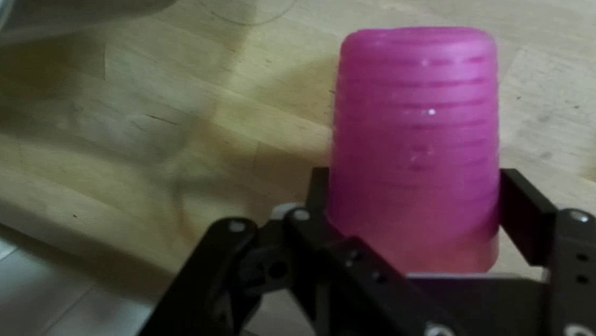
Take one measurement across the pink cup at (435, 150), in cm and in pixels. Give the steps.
Real size: about 6.0 cm
Edges: (332, 150), (498, 150)
Apparent size = 498 - 332 = 166 px
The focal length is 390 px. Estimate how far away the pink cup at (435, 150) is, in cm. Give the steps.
Depth = focal length * real size / apparent size = 390 * 6.0 / 166 = 14.1 cm
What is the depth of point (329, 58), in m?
0.190
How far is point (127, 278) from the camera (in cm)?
30.6
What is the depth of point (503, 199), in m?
0.154
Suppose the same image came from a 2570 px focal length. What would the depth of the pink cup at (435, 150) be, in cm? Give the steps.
Depth = focal length * real size / apparent size = 2570 * 6.0 / 166 = 92.9 cm
